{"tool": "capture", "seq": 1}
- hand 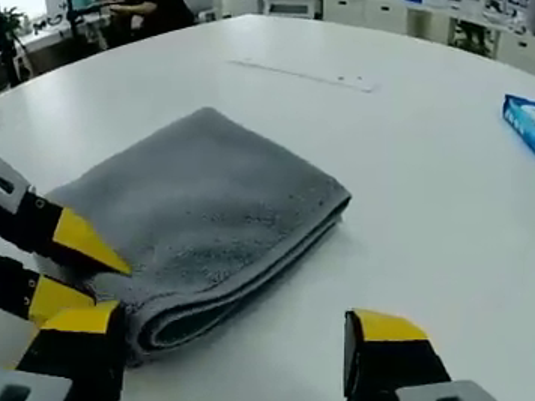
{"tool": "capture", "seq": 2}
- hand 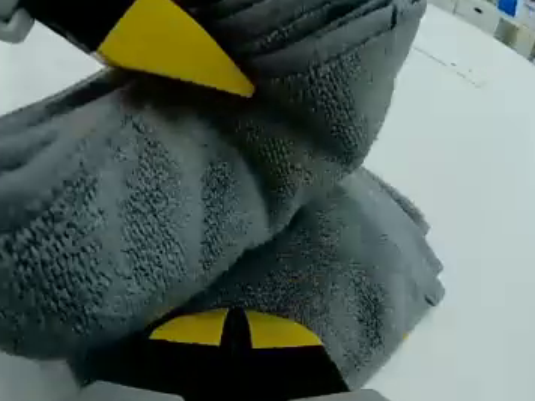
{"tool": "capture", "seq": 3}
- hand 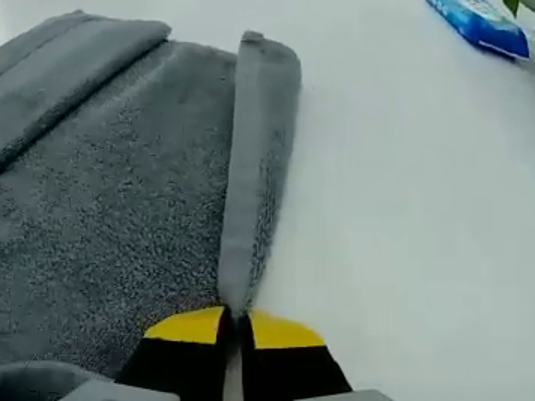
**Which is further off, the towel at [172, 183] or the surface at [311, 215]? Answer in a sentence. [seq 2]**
The surface at [311, 215] is farther.

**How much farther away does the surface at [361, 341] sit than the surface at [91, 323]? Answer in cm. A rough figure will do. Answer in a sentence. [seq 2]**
Depth difference is 5 cm.

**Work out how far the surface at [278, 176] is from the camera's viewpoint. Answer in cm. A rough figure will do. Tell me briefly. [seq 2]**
Around 10 cm.

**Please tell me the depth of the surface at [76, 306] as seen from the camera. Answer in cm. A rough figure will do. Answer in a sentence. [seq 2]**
It's roughly 7 cm from the lens.

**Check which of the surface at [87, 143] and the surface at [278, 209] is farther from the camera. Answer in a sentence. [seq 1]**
The surface at [87, 143] is the more distant one.

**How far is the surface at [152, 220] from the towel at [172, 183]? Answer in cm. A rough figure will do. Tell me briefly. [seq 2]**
~1 cm

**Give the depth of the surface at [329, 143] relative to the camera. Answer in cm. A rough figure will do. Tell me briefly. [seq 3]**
18 cm from the camera.

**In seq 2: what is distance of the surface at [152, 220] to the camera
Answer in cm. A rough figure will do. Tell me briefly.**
Close to 8 cm.

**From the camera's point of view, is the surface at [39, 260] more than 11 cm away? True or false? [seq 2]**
False.

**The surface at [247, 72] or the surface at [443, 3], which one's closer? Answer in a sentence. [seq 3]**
The surface at [247, 72] is in front.

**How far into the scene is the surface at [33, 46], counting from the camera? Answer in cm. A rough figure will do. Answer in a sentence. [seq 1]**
The surface at [33, 46] sits about 143 cm away.

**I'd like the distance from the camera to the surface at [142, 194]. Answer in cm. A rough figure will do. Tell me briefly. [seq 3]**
Close to 14 cm.

